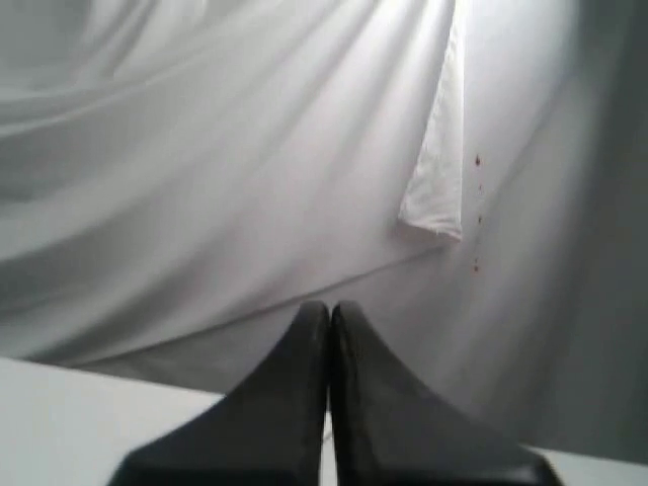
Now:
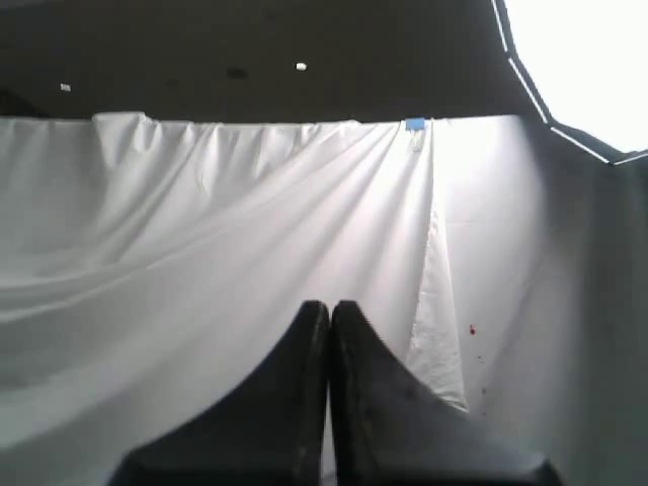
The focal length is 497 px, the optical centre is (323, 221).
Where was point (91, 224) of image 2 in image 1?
[80, 32]
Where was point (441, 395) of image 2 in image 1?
[440, 220]
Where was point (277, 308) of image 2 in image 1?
[281, 131]
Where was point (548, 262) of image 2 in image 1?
[569, 90]
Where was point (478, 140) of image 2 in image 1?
out of view
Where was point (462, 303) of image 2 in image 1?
[471, 132]
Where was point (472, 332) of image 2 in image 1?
[477, 163]
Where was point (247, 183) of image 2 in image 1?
out of view
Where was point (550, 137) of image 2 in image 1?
out of view
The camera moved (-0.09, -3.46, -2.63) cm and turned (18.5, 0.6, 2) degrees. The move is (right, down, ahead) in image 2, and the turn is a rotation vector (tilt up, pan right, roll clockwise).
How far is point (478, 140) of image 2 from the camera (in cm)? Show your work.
Same point in image 1: out of view, so can't triangulate
Depth by eye ≈ 123.9 cm
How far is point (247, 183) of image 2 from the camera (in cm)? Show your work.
Same point in image 1: out of view, so can't triangulate
Depth by eye ≈ 129.0 cm
